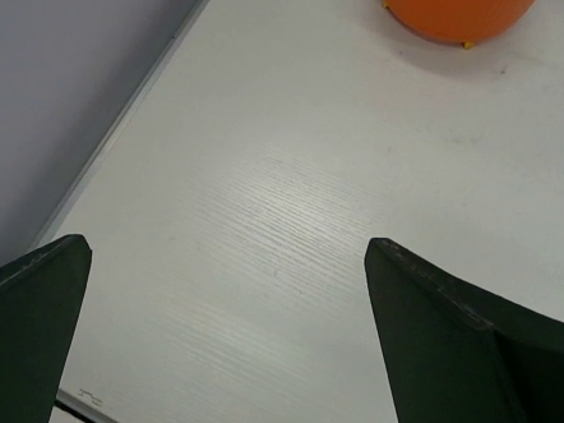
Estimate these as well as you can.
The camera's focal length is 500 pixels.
In camera coordinates, the point at column 185, row 37 has a depth of 46.8 centimetres.
The segment joining the point at column 337, row 164 and the point at column 559, row 123 has a length of 20.1 centimetres.
The depth of the point at column 82, row 312 is 37.7 centimetres.
In this image, the depth of the point at column 559, row 123 is roughly 45.0 centimetres.
From the viewpoint of this photo, the point at column 448, row 68 is 46.6 centimetres away.
